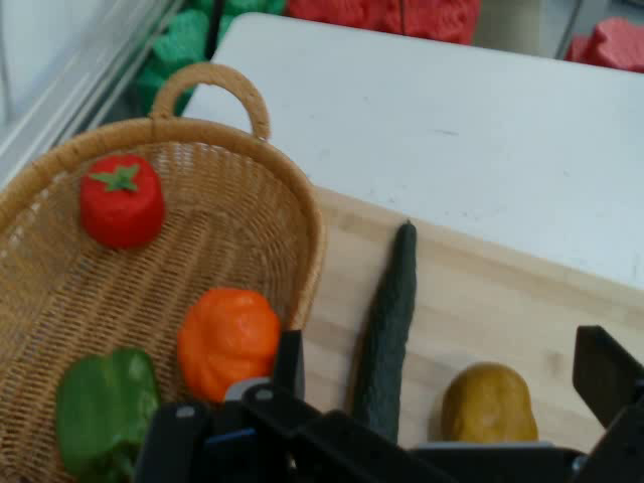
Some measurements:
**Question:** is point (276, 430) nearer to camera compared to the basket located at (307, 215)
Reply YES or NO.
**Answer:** YES

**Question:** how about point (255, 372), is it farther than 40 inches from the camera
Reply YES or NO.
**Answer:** NO

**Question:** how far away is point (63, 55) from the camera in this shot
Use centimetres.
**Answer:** 68.4

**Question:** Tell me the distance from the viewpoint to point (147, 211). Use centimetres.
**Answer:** 49.7

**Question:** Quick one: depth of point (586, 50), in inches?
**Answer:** 41.1

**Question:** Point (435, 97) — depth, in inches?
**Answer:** 27.4

